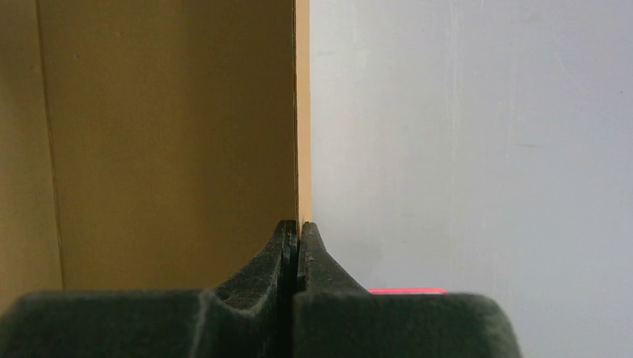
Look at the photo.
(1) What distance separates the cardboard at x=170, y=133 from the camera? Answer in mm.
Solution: 201 mm
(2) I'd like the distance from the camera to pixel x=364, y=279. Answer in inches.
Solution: 24.0 in
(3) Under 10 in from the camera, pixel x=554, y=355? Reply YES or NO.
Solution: NO
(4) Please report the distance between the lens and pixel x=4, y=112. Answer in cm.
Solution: 20.1 cm
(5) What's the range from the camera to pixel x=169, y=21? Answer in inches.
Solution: 7.6 in
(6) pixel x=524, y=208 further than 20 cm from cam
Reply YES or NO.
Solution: YES
